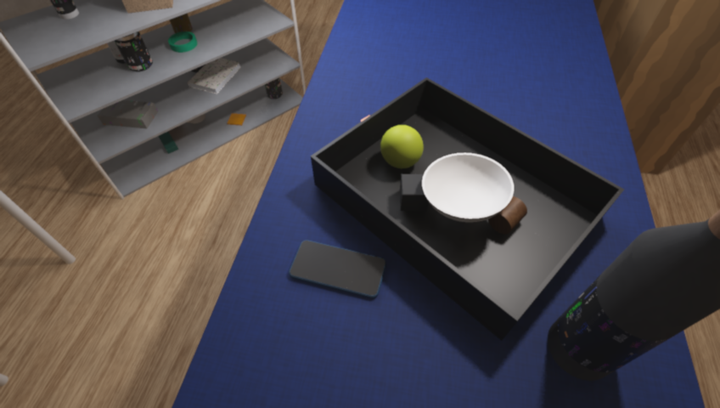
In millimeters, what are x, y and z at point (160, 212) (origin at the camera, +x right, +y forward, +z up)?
(-716, 1497, -32)

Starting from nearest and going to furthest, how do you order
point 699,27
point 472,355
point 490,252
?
1. point 472,355
2. point 490,252
3. point 699,27

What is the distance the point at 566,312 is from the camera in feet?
1.774

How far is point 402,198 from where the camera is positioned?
69.0cm

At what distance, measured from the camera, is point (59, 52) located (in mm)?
1144

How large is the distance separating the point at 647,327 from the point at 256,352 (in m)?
0.465

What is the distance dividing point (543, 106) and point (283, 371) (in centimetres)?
72.6

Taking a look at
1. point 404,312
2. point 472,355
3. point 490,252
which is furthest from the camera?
point 490,252

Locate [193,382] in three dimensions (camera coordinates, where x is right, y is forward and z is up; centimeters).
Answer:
(-22.2, 55.6, -23.7)

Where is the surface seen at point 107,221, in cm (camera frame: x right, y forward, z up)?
(-89.2, 147.7, -6.1)

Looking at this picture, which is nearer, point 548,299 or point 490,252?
point 548,299

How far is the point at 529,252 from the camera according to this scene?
2.190 ft

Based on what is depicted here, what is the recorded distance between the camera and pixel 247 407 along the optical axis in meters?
0.537

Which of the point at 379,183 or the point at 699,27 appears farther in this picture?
the point at 699,27

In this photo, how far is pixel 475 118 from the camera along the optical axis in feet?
2.571

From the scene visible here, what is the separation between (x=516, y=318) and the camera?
20.78 inches

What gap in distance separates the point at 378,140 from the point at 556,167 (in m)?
0.324

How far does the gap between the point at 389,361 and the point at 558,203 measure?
0.403 metres

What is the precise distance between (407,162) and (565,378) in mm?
400

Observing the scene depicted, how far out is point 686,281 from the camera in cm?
36.2

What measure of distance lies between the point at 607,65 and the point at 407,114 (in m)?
0.512

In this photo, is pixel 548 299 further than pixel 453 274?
Yes

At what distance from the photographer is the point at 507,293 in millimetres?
625
